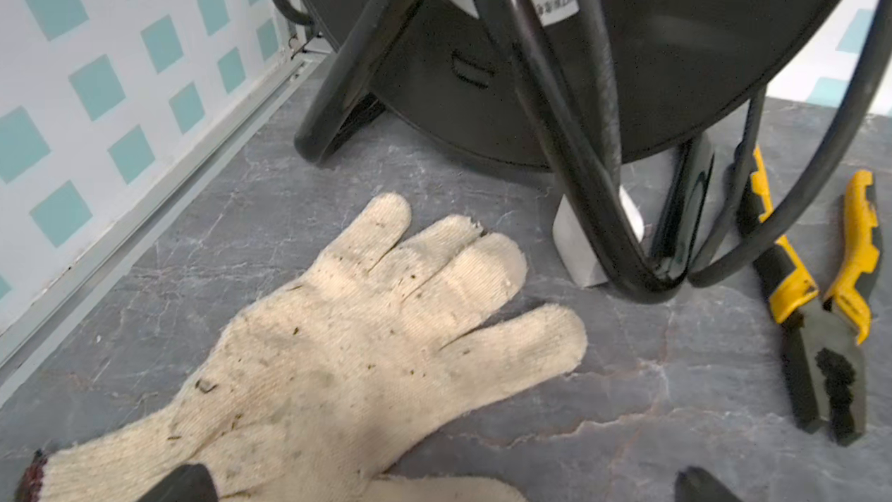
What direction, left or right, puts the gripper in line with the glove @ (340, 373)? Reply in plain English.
It's left for the glove @ (340, 373).
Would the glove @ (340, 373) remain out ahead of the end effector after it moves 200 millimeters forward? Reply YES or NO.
NO
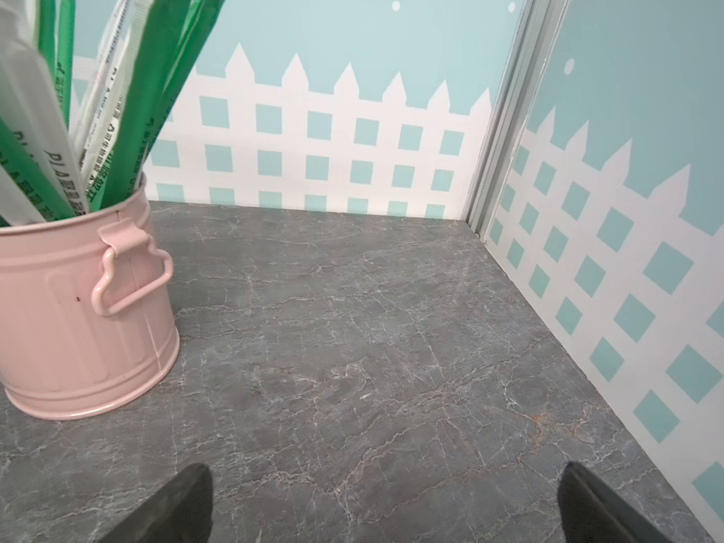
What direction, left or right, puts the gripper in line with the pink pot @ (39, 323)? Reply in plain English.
It's left for the pink pot @ (39, 323).
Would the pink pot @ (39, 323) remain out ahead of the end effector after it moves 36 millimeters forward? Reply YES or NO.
YES
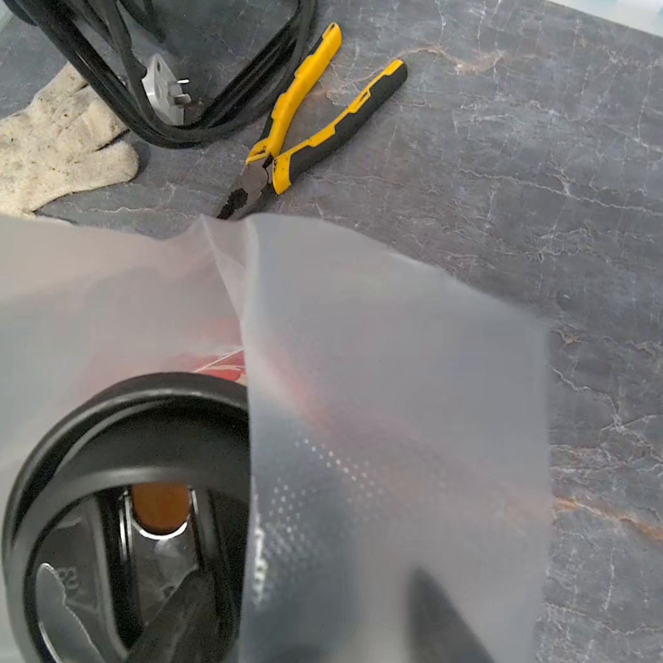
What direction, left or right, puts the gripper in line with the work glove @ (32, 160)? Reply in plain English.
It's left for the work glove @ (32, 160).
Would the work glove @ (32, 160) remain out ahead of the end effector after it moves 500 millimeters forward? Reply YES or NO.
NO
